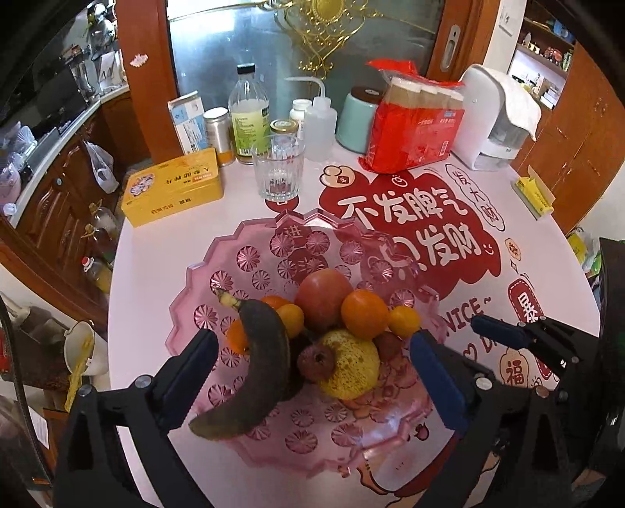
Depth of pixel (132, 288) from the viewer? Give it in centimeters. 28 centimeters.
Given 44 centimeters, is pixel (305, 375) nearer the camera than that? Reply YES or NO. YES.
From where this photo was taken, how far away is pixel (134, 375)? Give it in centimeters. 22 centimeters.
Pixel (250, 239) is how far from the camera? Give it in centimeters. 27 centimeters.
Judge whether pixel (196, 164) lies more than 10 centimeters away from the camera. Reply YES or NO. YES.
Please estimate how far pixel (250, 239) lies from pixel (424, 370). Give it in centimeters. 23 centimeters.
